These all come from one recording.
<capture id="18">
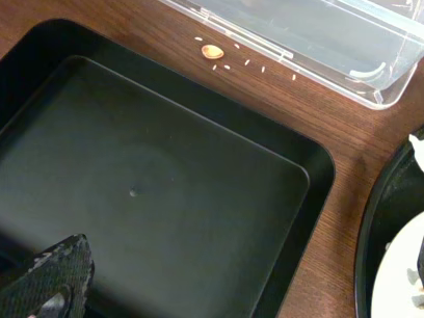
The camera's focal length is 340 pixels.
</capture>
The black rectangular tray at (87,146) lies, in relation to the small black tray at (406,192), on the left side of it in the image.
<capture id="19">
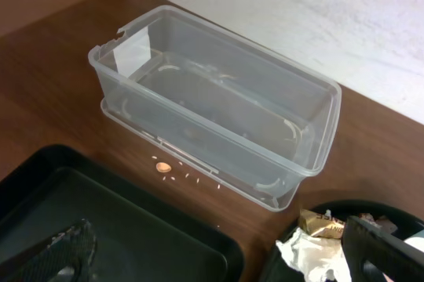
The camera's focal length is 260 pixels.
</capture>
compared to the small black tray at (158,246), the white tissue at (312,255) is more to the right in this shot.
